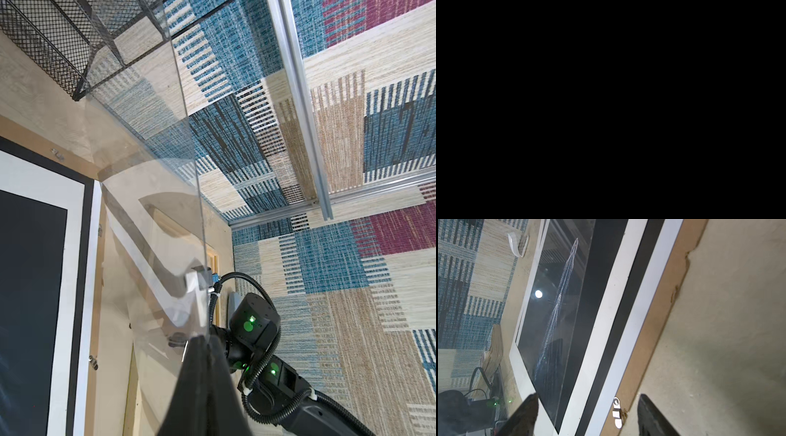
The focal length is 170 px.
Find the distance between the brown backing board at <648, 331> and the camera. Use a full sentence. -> The distance from the camera to the brown backing board at <648, 331> is 0.152 meters.
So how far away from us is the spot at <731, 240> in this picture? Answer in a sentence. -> The distance between the camera and the spot at <731, 240> comes out to 0.118 meters.
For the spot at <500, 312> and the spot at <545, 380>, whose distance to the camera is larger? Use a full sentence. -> Of the two, the spot at <500, 312> and the spot at <545, 380>, the farther is the spot at <500, 312>.
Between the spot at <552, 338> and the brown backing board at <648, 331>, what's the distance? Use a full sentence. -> The brown backing board at <648, 331> lies at a distance from the spot at <552, 338> of about 0.168 meters.
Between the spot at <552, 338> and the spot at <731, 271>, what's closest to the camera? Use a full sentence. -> Of the spot at <552, 338> and the spot at <731, 271>, the one in front from the camera's view is the spot at <731, 271>.
